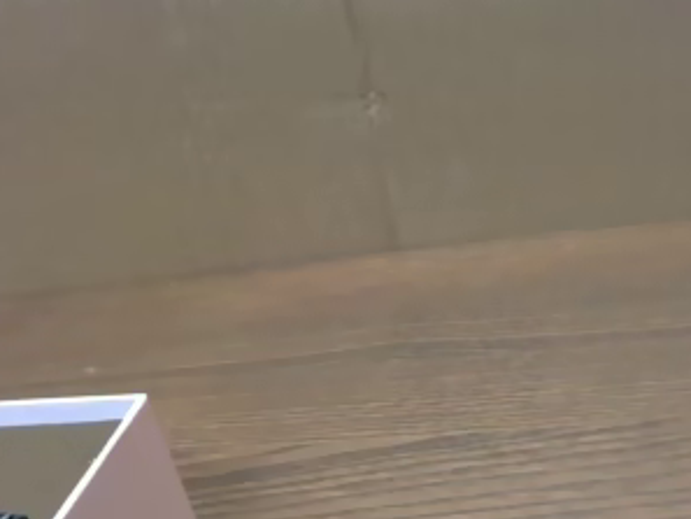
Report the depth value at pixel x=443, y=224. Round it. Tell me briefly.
63 centimeters from the camera.
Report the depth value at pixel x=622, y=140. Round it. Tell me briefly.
57 centimeters from the camera.
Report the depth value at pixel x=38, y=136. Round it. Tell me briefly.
66 centimeters from the camera.
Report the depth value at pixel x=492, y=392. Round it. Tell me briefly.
43 centimeters from the camera.
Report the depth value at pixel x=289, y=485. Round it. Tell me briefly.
40 centimeters from the camera.
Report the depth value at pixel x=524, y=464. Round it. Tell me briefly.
37 centimeters from the camera.
